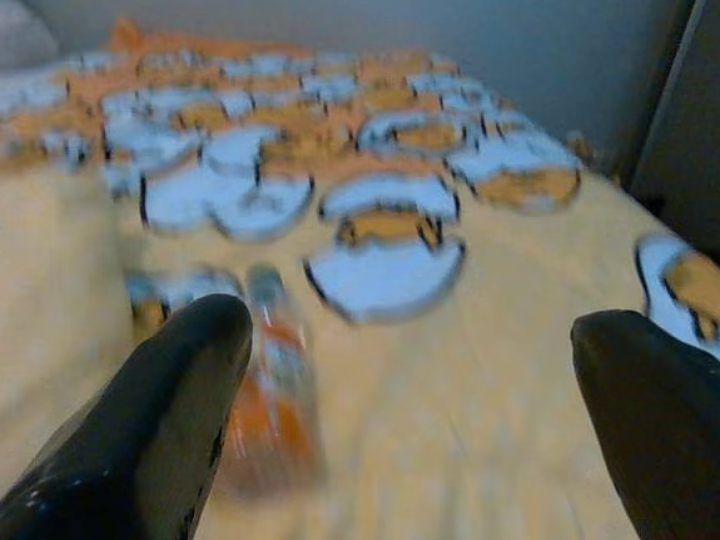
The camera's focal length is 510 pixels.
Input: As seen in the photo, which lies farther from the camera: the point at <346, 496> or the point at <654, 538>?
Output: point at <346, 496>
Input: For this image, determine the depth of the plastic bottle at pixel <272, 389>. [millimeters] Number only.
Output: 263
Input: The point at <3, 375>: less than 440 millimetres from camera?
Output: Yes
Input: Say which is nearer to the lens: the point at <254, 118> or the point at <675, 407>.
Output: point at <675, 407>
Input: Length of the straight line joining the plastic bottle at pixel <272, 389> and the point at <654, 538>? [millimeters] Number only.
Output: 209
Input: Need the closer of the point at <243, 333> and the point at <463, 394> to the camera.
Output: point at <243, 333>
